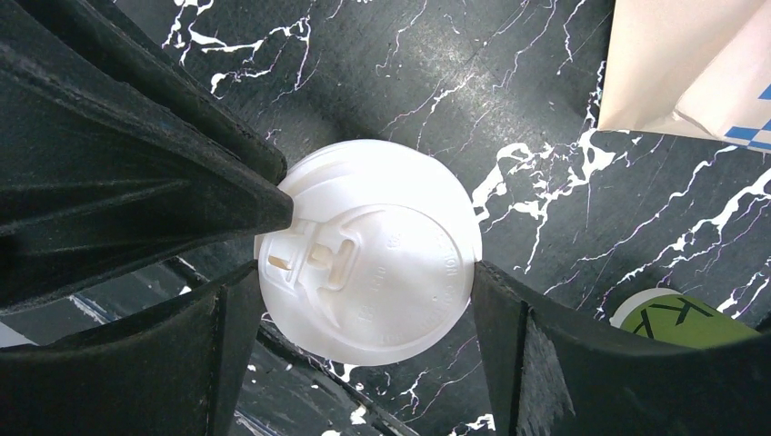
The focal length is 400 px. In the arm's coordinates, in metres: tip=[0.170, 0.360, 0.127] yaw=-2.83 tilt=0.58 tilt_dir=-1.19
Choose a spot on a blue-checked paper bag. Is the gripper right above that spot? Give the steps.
Blue-checked paper bag: at (689, 54)
Spot straight below the gripper: (365, 268)
Offset right in the image ≈ 0.151 m
Offset up in the image ≈ 0.084 m
Image right, in the arm's axes = (cos(yaw), sin(yaw)) = (cos(-2.83), sin(-2.83)) = (-0.952, -0.307)
Image up, in the arm's axes = (-sin(yaw), cos(yaw)) = (0.307, -0.952)
Move = offset right * image right + offset up * image up = 0.151 * (-0.952, -0.307) + 0.084 * (0.307, -0.952) = (-0.118, -0.126) m
Goal = tip + move = (0.170, 0.360) + (-0.118, -0.126) = (0.052, 0.234) m
Distance to move = sqrt((-0.118)^2 + (-0.126)^2) = 0.173 m
Lined up (within 0.02 m)? 0.173 >= 0.02, so no
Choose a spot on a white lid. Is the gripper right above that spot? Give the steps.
White lid: at (367, 265)
Spot straight below the gripper: (365, 268)
Offset right in the image ≈ 0.001 m
Offset up in the image ≈ 0.004 m
Image right, in the arm's axes = (cos(yaw), sin(yaw)) = (cos(-2.83), sin(-2.83)) = (-0.952, -0.307)
Image up, in the arm's axes = (-sin(yaw), cos(yaw)) = (0.307, -0.952)
Move = offset right * image right + offset up * image up = 0.001 * (-0.952, -0.307) + 0.004 * (0.307, -0.952) = (0.000, -0.004) m
Goal = tip + move = (0.170, 0.360) + (0.000, -0.004) = (0.170, 0.356) m
Distance to move = sqrt(0.000^2 + (-0.004)^2) = 0.004 m
Lined up (within 0.02 m)? 0.004 < 0.02, so yes
